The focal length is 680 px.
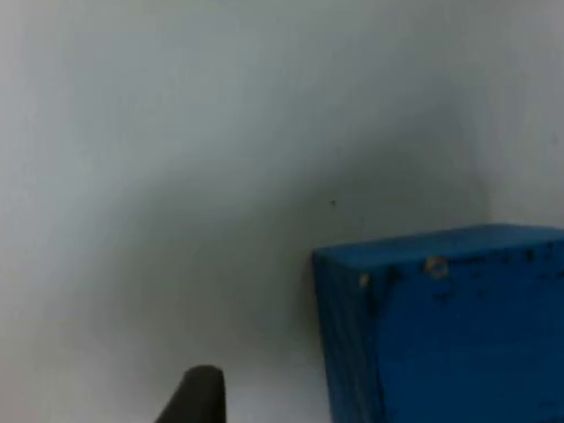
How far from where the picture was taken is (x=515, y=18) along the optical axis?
0.591 feet

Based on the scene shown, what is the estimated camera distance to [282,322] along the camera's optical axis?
170 mm

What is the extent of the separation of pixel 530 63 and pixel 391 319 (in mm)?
93

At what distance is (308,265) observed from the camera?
6.74 inches

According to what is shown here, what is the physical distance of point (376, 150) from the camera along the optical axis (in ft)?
0.572

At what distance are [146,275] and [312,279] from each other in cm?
4.1

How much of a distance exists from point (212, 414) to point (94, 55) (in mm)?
102

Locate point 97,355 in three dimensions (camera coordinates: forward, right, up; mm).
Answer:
(163, -45, -35)

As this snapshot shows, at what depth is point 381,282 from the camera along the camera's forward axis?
0.402ft

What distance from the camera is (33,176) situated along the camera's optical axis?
0.162m

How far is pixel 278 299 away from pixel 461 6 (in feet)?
0.288

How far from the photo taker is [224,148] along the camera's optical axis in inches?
6.65

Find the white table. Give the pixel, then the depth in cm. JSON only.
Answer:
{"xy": [121, 111], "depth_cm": 16.5}

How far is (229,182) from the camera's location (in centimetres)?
16.9

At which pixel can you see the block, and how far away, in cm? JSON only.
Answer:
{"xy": [467, 351], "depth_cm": 12.4}

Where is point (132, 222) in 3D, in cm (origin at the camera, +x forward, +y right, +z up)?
(16.5, -3.6, -0.3)
